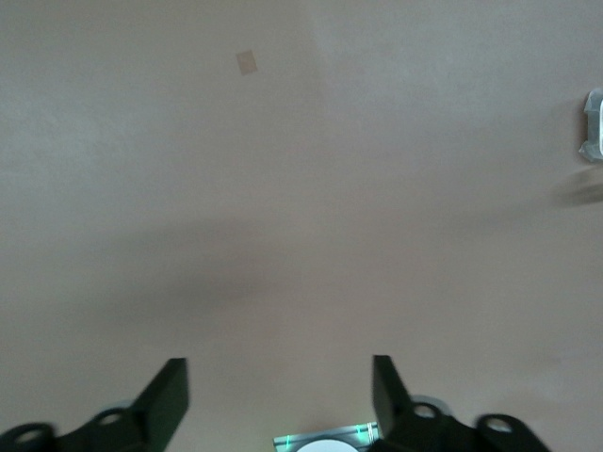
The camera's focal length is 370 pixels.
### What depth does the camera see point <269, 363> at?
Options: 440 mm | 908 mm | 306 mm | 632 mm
632 mm

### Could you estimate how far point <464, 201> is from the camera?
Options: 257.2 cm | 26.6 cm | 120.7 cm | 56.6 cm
56.6 cm

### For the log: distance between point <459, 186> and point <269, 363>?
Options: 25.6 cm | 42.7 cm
42.7 cm

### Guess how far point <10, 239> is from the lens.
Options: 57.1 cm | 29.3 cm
57.1 cm

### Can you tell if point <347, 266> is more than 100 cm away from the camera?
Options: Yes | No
No

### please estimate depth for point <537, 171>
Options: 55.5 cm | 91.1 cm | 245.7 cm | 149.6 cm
55.5 cm

